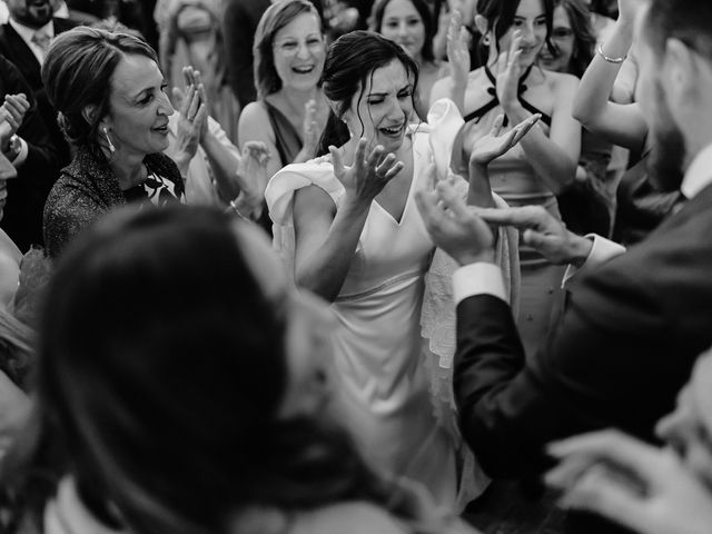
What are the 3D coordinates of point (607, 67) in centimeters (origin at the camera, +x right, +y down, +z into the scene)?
(71, -56, 260)

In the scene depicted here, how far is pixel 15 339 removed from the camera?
177 cm

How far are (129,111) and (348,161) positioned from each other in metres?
0.60

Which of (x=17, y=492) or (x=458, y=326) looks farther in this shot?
(x=458, y=326)

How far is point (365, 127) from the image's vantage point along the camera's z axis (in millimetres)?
2533

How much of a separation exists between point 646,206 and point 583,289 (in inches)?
52.7

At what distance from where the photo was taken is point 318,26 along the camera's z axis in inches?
140

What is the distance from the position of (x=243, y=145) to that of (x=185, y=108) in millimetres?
480

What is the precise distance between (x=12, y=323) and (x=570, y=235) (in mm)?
1095

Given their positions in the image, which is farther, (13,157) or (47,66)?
(13,157)

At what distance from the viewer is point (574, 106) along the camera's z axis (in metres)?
2.74

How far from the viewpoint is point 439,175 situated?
2551mm

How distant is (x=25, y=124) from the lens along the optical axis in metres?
3.33

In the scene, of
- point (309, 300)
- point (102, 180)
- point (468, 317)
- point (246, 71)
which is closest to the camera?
point (309, 300)

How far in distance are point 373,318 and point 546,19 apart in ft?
4.69

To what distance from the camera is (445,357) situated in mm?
2533

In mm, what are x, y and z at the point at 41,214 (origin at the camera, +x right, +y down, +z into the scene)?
(-1106, -186, 3242)

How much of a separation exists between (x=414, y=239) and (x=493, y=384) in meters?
1.15

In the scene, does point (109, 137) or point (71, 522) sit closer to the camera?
point (71, 522)

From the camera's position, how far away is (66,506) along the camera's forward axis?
3.32 ft

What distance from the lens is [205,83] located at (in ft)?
14.4

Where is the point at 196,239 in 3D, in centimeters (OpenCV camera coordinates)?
(-15, -3, 89)

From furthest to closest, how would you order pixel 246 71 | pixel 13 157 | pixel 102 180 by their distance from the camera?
pixel 246 71
pixel 13 157
pixel 102 180
